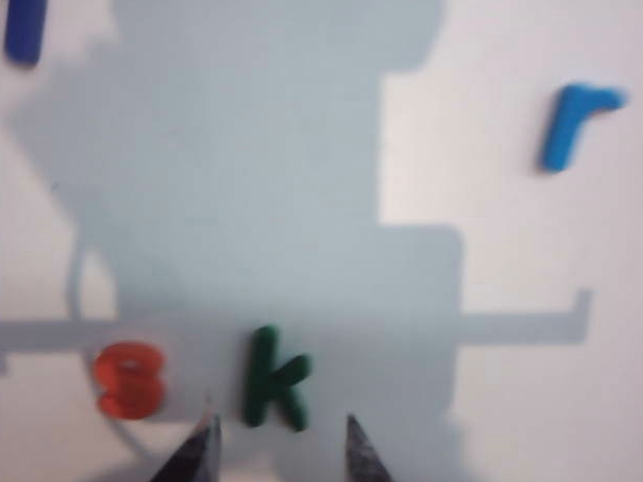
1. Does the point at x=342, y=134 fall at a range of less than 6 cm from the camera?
No
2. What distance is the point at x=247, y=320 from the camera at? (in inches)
Approx. 5.7 in
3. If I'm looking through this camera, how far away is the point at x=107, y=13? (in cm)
Approx. 12.0 cm
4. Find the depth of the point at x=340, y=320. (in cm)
Approx. 14.5 cm
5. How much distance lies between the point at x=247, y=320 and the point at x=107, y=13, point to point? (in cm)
Approx. 9.0 cm
